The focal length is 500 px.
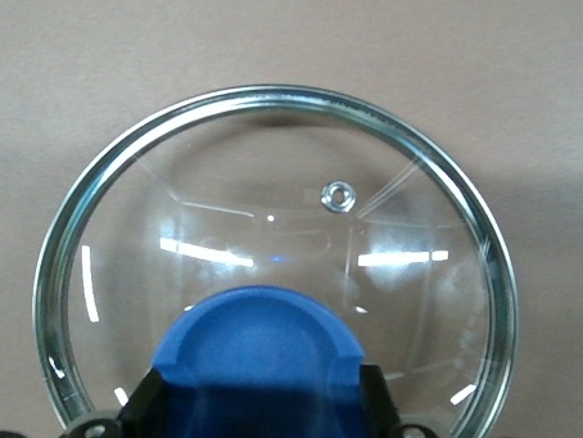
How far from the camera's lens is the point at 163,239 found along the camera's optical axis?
8.31 inches

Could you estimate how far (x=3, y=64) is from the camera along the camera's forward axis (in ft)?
0.68

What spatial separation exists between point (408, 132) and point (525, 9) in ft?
0.23

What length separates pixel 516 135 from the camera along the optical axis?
0.20m

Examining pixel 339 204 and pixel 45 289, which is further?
pixel 339 204

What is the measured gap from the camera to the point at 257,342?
148 millimetres

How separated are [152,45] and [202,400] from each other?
5.56 inches

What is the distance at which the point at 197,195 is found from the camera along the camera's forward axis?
20.8 cm

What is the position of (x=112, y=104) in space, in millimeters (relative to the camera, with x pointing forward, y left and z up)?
(208, 75, 48)

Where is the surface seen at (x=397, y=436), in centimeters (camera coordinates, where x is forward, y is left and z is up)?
(11.4, -2.4, -5.0)

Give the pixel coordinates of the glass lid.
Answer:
[269,194]

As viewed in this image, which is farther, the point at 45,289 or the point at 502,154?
the point at 502,154

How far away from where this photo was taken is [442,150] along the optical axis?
190mm

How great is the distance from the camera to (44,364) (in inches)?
7.31

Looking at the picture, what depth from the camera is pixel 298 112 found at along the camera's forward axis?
20.3cm

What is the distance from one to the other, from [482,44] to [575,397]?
157mm

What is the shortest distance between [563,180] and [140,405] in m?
0.18
